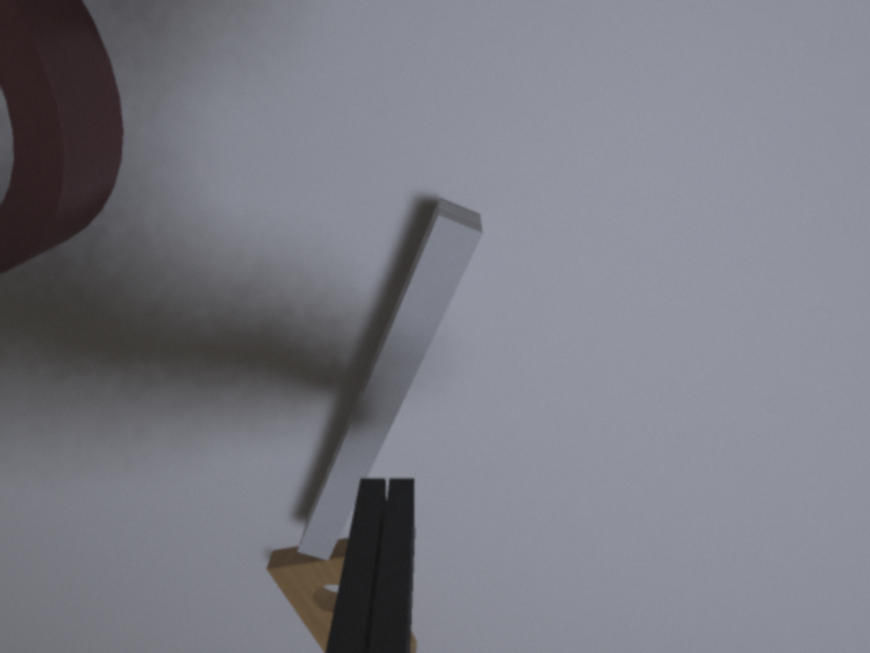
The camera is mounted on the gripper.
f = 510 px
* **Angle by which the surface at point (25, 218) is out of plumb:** 90 deg
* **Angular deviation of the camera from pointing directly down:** 29 deg
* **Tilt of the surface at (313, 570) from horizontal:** 1 deg
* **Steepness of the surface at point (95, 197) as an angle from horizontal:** 90 deg
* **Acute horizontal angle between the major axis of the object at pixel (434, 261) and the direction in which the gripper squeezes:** 68 deg
